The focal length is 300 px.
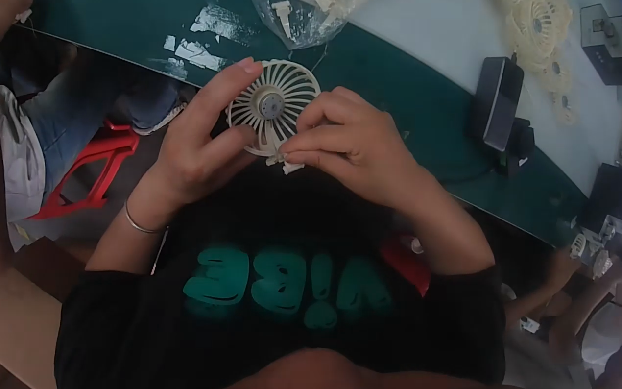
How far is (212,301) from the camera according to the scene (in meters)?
0.231

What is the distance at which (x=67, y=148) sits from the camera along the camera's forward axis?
0.451 m

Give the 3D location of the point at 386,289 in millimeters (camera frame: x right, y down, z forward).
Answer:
(71, 89, 266)

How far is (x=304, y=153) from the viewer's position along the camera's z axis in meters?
0.254

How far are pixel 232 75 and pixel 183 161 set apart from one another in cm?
7.9

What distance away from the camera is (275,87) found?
0.875 ft

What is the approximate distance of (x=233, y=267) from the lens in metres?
0.256

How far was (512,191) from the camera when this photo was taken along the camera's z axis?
42.9 cm

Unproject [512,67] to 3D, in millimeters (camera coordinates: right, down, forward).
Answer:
(293, -165, 328)

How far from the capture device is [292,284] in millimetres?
260

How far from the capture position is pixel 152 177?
0.873 feet

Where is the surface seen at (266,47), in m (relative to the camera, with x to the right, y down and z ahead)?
(-0.049, -0.169, 0.315)

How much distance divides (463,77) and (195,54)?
14.42 inches

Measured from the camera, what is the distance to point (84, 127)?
1.502 ft
